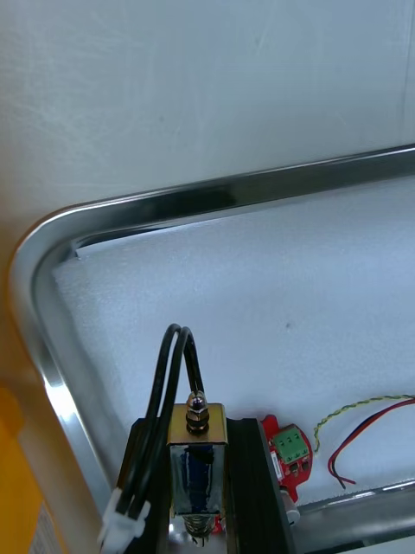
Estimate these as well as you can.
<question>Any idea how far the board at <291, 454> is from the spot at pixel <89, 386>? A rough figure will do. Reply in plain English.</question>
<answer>roughly 127 mm</answer>
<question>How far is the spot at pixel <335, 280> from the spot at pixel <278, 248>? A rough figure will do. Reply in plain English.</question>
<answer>~37 mm</answer>
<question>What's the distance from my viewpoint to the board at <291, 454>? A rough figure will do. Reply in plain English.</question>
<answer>Around 202 mm.</answer>
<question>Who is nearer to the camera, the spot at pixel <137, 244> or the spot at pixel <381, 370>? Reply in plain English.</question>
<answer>Pretty sure it's the spot at pixel <137, 244>.</answer>
